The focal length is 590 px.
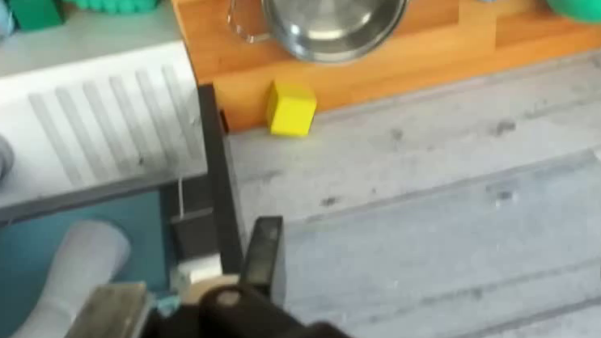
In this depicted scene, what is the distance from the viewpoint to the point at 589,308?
29.6cm

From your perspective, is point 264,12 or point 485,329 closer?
point 485,329

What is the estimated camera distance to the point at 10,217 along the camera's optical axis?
0.445 meters

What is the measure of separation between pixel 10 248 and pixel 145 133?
12.0 cm

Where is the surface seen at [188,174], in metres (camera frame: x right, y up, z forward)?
(-0.086, -0.004, 0.470)

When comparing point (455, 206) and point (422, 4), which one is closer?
point (455, 206)

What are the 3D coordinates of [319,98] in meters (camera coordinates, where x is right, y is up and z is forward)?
(0.016, 0.056, 0.467)

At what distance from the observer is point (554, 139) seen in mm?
400

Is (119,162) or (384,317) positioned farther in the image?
(119,162)

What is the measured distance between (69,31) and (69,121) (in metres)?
0.075

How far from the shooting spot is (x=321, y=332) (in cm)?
9.7

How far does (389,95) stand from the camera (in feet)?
1.562

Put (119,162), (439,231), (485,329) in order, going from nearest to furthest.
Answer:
(485,329), (439,231), (119,162)

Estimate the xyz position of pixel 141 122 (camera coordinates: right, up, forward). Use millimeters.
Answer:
(-117, 35, 454)

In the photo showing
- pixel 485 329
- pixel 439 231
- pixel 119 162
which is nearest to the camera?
pixel 485 329

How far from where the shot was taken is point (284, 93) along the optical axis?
442 mm

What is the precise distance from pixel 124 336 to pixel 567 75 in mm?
440

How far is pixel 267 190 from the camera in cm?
41.2

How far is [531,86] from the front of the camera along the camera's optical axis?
453 millimetres

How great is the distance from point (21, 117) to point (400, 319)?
0.989ft

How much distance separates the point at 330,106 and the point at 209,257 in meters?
0.163

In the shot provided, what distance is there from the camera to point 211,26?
1.388 feet

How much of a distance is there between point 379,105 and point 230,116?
4.62 inches
